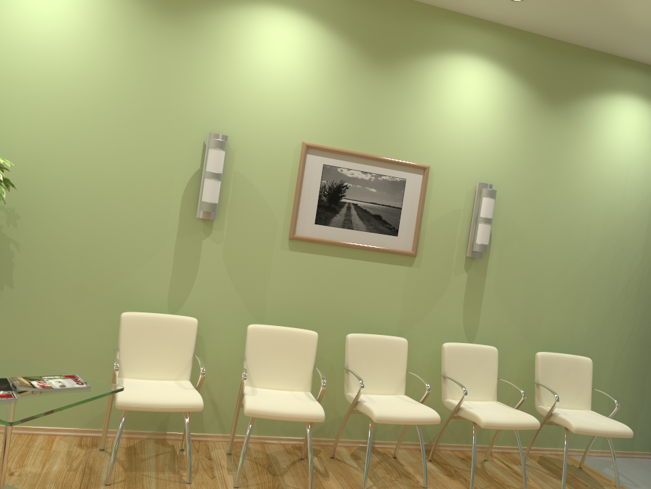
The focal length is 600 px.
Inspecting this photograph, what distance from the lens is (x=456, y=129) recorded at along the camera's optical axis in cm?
461

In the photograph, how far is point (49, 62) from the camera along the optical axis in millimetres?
3827

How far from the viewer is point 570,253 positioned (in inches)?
195

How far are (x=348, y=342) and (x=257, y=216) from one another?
1.09 m

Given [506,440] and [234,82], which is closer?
[234,82]

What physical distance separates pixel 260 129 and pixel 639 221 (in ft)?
10.9

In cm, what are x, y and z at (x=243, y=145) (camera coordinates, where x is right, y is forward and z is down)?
(-57, 418, -68)

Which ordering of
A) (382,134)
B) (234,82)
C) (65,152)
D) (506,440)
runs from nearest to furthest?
1. (65,152)
2. (234,82)
3. (382,134)
4. (506,440)

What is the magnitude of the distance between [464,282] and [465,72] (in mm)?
1612

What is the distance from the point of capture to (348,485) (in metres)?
3.82

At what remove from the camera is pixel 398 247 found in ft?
14.9

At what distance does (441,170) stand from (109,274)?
250 cm

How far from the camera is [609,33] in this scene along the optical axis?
451cm

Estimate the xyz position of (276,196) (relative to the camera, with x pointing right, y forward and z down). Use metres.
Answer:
(-0.35, 4.27, -0.34)

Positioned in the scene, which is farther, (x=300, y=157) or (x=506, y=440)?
(x=506, y=440)

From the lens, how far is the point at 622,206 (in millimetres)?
5067

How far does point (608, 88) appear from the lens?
4955mm

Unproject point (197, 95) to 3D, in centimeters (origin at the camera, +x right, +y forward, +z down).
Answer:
(-86, 408, -100)

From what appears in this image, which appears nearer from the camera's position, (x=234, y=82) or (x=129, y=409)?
(x=129, y=409)

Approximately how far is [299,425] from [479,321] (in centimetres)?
162

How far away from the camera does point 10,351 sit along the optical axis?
12.7 feet

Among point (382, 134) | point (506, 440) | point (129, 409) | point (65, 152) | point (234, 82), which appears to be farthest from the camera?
point (506, 440)

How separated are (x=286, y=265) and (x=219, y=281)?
1.58 ft
